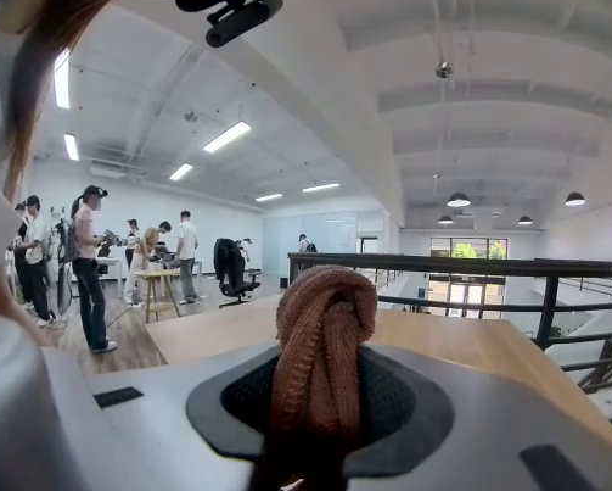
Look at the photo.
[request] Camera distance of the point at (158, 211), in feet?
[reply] ~16.6 feet
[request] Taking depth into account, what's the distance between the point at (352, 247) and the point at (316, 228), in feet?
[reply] ~4.5 feet
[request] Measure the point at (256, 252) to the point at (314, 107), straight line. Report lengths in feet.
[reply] ~21.8 feet
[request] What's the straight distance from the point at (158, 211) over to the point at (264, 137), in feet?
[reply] ~13.3 feet
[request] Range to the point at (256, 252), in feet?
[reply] ~24.4 feet
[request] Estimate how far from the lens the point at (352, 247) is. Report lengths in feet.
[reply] ~19.3 feet
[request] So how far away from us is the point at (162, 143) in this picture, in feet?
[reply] ~12.3 feet
